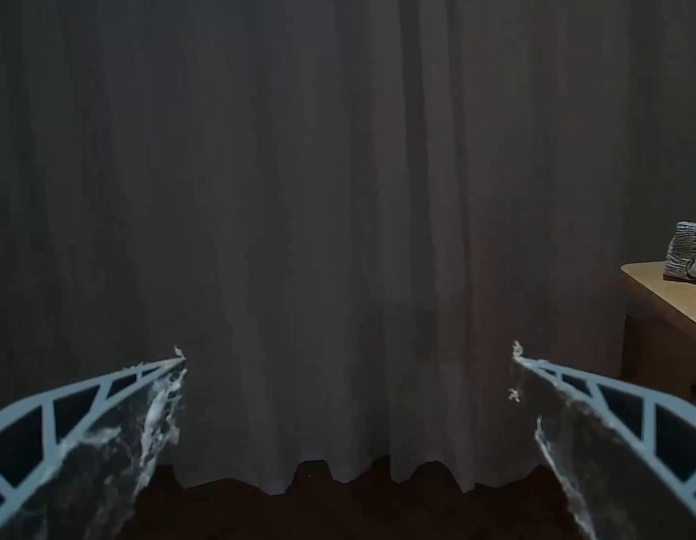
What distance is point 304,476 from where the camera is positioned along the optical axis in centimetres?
132.0

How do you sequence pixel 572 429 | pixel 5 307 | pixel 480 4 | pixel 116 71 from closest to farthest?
pixel 572 429 → pixel 480 4 → pixel 116 71 → pixel 5 307

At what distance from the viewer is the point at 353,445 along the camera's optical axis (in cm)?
127.7

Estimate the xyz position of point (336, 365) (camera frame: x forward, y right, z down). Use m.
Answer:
(1.196, -0.029, 0.239)

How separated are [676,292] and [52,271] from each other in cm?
132.6

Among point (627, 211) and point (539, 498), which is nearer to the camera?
point (627, 211)

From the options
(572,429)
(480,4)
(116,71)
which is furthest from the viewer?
(116,71)

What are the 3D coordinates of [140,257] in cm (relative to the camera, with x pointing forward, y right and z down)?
(114.2, -50.4, -2.6)

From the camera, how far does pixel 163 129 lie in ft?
3.417

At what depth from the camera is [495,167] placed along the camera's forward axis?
3.313 feet

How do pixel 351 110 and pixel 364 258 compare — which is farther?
pixel 364 258

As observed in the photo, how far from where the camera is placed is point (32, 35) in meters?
1.012

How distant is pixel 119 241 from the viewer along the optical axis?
114.3 cm

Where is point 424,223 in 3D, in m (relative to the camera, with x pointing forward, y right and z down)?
(1.066, 0.172, -0.101)

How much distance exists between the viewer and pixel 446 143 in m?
0.990

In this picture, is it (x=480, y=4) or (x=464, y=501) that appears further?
(x=464, y=501)

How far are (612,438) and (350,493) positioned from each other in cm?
129.4

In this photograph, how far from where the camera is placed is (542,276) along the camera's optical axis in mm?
1095

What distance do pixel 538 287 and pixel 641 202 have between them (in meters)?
0.309

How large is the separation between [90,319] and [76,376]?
19.5 centimetres

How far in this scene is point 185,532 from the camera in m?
1.157

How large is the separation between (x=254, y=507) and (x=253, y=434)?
18.8cm

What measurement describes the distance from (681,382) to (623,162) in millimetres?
485
